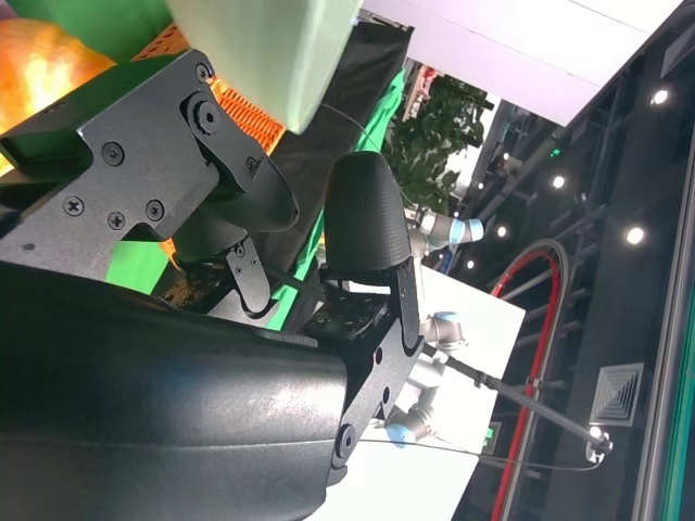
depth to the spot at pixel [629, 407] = 3.00 m
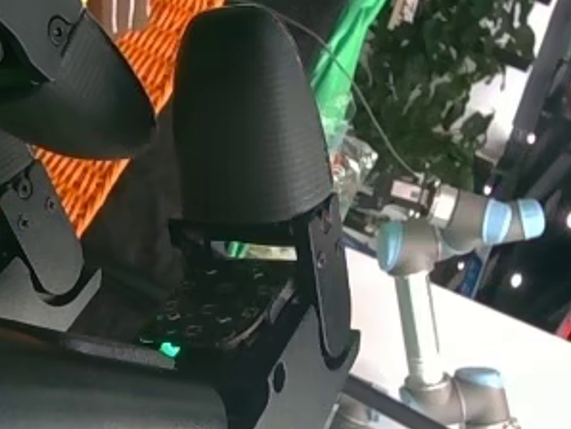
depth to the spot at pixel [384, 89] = 4.34 m
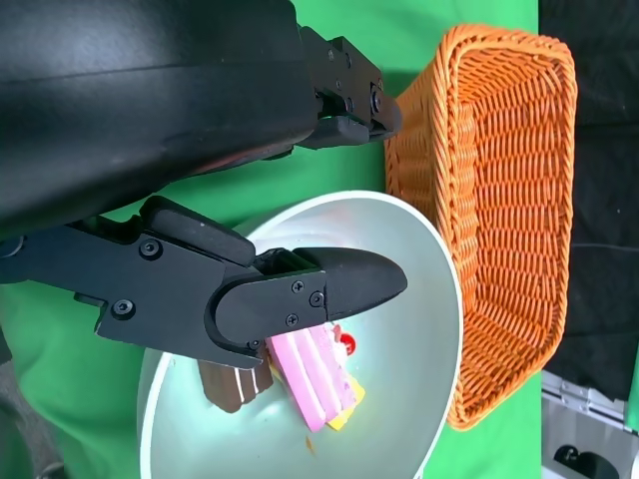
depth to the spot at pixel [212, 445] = 0.22 m
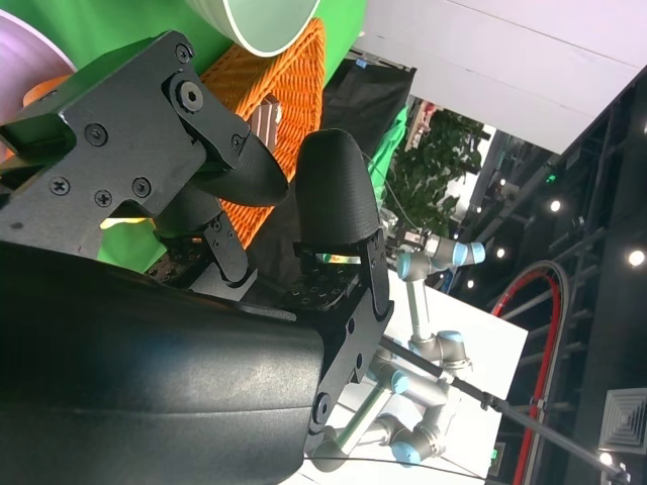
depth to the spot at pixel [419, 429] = 1.68 m
